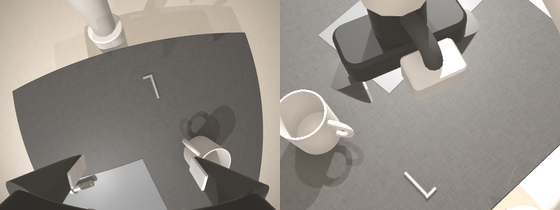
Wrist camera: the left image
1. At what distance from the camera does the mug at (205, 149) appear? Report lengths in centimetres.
~25.5cm
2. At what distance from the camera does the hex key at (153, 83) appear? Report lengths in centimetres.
~32.3cm
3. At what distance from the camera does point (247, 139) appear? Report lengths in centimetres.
~33.7cm
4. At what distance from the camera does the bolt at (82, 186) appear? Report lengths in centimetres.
~32.1cm
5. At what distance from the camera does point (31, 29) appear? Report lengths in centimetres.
~89.4cm
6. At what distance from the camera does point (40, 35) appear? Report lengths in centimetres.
~89.9cm
